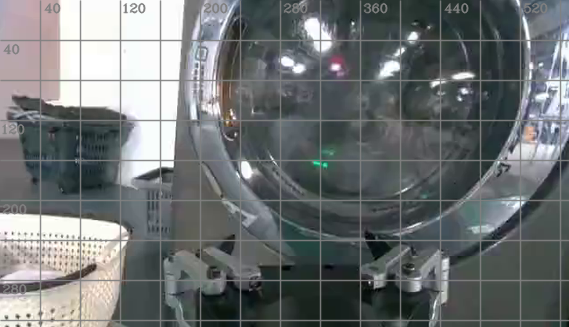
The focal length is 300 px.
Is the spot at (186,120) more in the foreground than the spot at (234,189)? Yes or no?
No

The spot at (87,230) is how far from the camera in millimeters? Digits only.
700

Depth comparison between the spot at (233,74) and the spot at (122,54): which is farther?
spot at (122,54)

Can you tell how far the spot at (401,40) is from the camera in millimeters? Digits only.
467

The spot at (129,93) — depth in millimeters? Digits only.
1587

